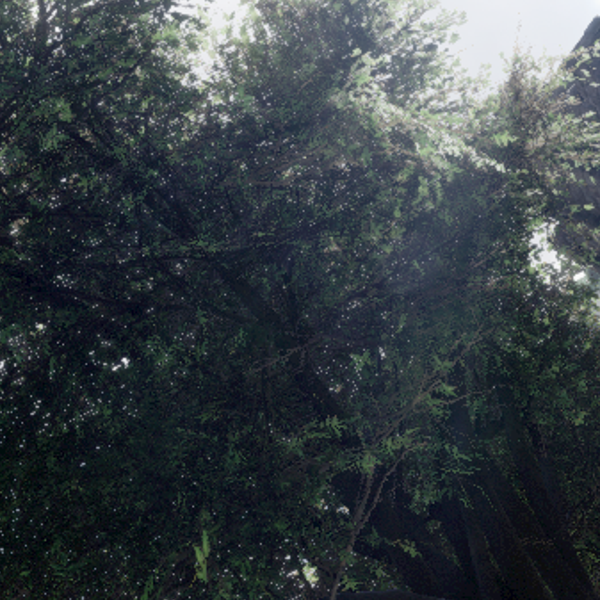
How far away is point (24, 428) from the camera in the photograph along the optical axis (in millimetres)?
3156

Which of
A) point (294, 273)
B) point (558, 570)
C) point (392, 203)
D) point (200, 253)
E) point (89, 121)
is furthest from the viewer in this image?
point (558, 570)

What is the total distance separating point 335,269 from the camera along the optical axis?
5.02m

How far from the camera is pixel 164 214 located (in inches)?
130

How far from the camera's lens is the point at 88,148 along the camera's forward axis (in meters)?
3.15

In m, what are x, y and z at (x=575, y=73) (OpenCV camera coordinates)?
(5.63, -4.60, 10.39)

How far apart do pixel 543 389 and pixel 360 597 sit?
422 cm

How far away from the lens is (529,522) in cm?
596

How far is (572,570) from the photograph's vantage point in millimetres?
6005

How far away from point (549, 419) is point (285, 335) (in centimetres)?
435

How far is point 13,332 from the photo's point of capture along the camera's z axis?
10.2 feet

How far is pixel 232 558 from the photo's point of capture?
3.06 meters

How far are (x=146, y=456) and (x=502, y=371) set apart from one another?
4.35 meters

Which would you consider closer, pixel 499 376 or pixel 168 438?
pixel 168 438

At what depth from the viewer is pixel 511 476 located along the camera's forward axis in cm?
839

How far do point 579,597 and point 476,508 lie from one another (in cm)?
175

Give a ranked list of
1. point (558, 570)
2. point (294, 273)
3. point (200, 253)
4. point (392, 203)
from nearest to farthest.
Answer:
point (200, 253) → point (392, 203) → point (294, 273) → point (558, 570)

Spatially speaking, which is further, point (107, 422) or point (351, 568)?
point (351, 568)

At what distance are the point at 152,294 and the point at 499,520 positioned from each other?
3.70 m

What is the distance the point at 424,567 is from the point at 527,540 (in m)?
2.03

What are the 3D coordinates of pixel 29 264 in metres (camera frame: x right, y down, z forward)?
(-1.33, -0.22, 3.05)

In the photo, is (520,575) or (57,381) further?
(520,575)

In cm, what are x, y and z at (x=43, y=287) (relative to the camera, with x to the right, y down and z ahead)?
(-131, -11, 320)
